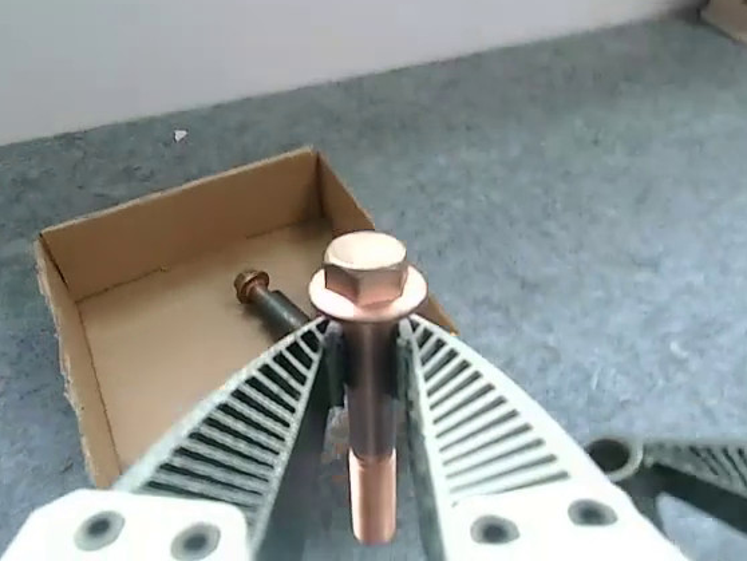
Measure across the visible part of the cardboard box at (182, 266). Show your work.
Actual size ≈ 17.2 cm
Endpoints: (62, 369), (316, 153)
Size in the image = sqrt((316 - 62)^2 + (369 - 153)^2) = 333 px
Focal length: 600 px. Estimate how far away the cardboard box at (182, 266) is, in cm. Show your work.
Distance = focal length * actual size / size in the image = 600 * 17.2 / 333 = 31.0 cm
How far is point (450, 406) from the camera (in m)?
0.098
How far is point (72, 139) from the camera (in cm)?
43.5
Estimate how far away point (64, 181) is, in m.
0.405
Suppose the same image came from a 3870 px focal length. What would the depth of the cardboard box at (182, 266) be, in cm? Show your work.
Distance = focal length * actual size / size in the image = 3870 * 17.2 / 333 = 199.9 cm
